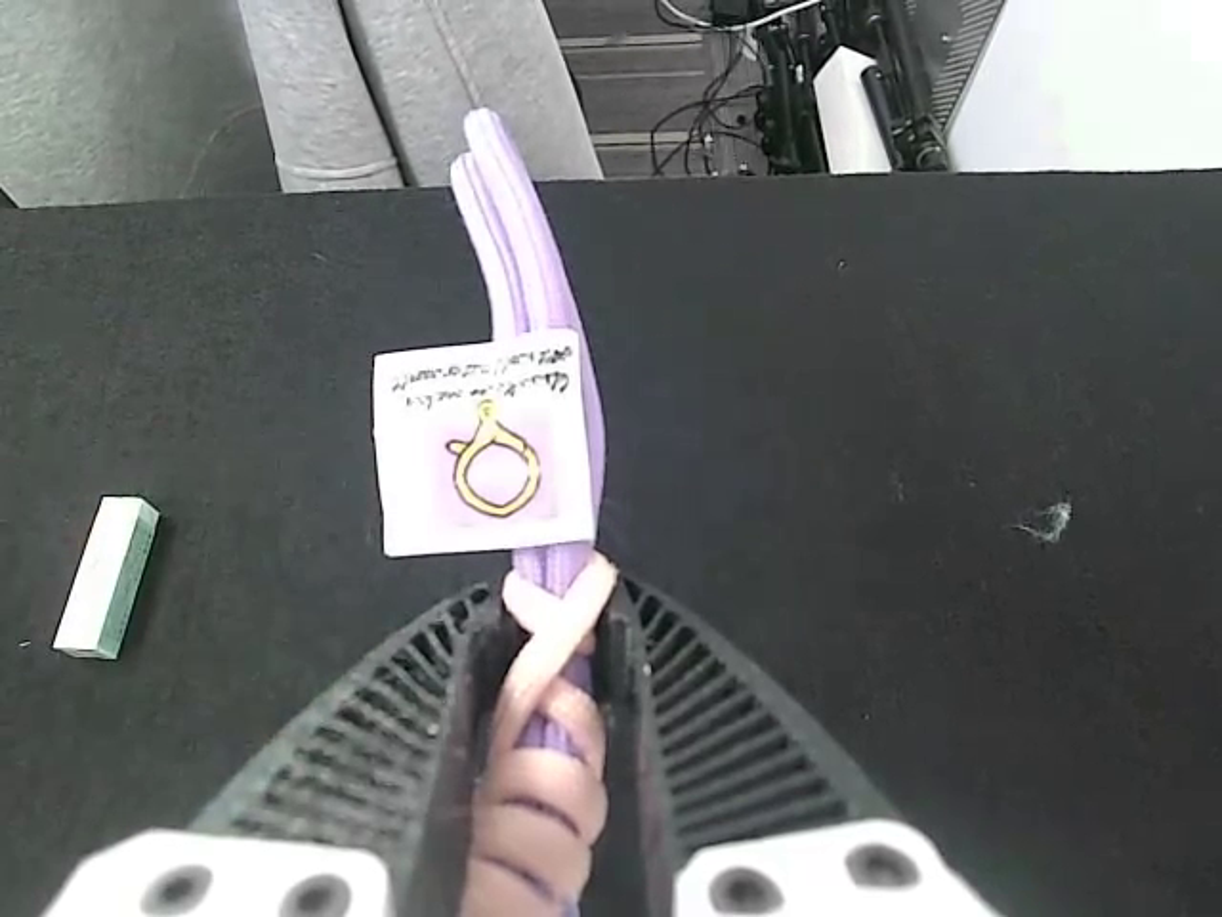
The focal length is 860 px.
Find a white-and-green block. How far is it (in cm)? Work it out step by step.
Position in the image: (105, 574)
Edge pixels: (83, 655), (134, 495)
Span in the image = √((134 − 83)² + (655 − 495)²) = 168 px
True span ≈ 6.3 cm
Depth = focal length × true span / span in the image = 860 × 6.3 / 168 = 32.2 cm
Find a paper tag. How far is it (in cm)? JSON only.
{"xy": [482, 438], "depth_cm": 13.1}
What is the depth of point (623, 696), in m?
0.116
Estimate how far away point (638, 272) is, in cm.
39.0
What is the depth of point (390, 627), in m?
0.334
